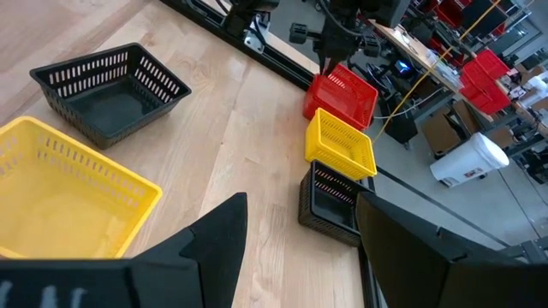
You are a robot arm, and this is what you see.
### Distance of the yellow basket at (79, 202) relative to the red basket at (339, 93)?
24.0 inches

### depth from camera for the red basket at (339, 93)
28.5 inches

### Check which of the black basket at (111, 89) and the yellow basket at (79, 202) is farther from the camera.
the black basket

